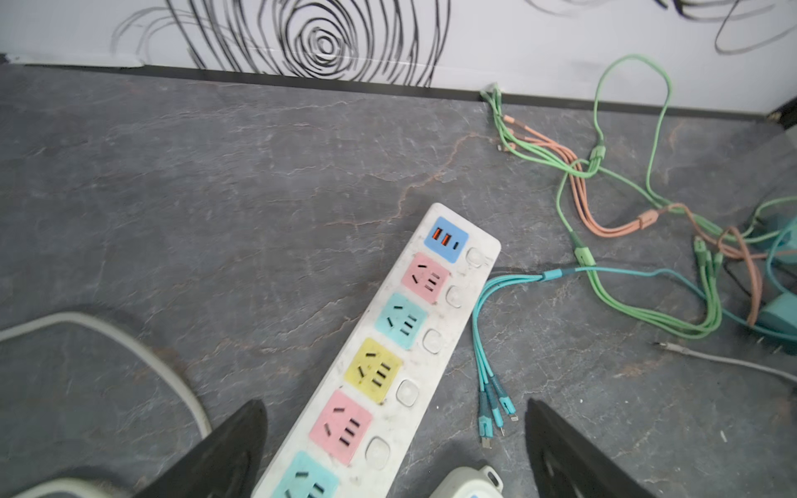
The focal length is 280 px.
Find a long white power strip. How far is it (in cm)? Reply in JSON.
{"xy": [434, 297], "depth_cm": 24.6}
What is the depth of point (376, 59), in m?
0.370
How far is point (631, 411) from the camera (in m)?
0.261
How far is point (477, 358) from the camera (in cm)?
25.8
